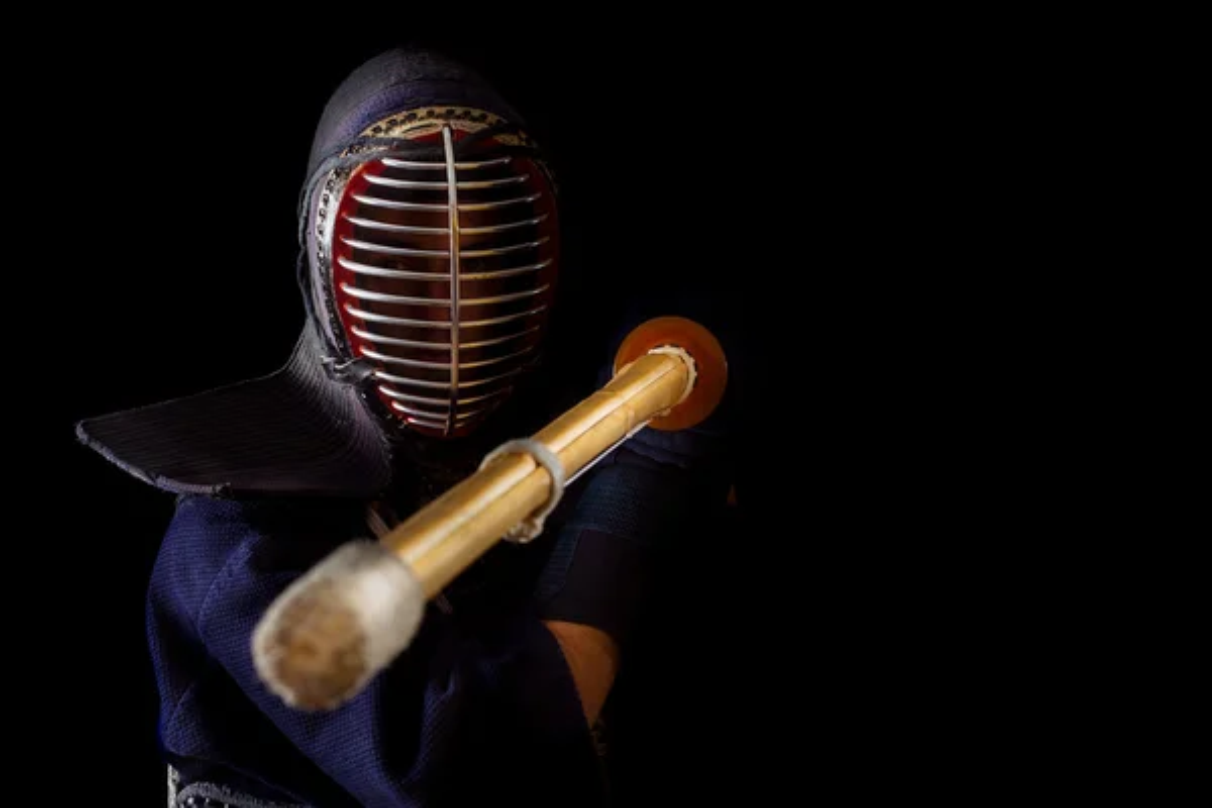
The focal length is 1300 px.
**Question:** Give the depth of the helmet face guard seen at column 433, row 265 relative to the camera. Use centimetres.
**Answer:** 101.9 cm

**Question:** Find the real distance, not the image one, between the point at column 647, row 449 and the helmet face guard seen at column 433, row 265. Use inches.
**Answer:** 8.8 in

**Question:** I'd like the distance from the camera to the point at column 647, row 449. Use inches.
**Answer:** 40.3 in

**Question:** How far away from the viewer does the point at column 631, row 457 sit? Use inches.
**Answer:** 40.5 in

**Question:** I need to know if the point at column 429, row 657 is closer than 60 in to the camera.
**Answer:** yep

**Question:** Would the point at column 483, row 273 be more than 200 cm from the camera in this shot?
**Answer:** nope

